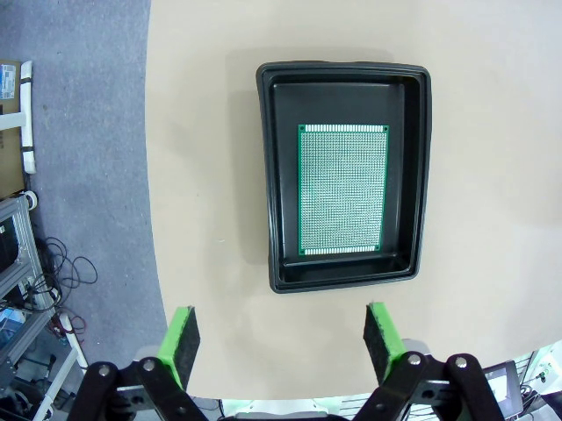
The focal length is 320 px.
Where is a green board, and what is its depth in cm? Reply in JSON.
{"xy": [342, 157], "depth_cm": 26.4}
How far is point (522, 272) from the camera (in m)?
0.33
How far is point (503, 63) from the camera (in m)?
0.24
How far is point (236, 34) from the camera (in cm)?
22.5
